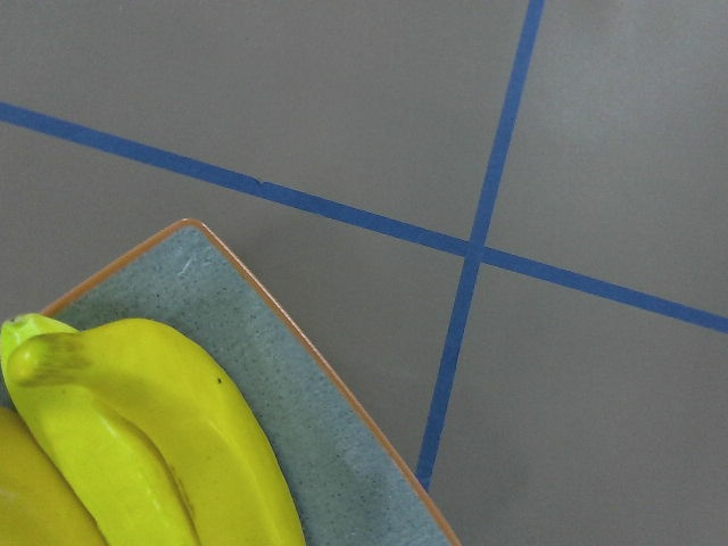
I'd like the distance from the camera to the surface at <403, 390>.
31.0 cm

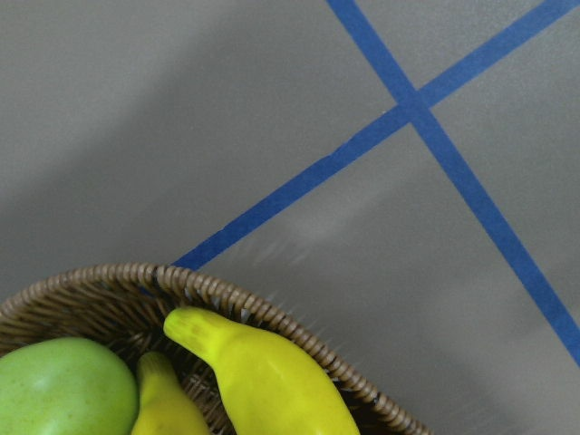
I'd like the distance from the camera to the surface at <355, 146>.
19.7 cm

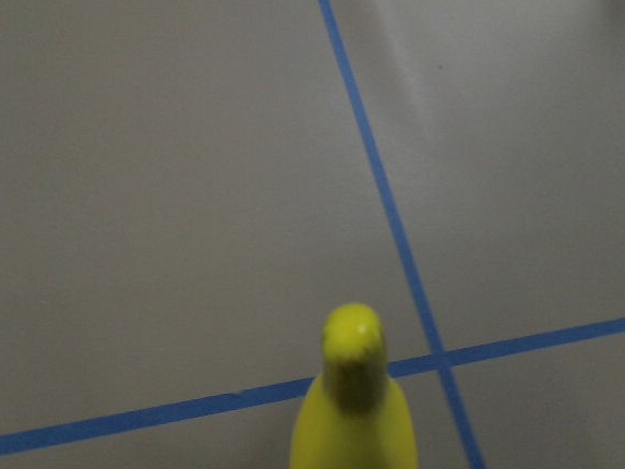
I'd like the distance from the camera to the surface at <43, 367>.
28.5 cm

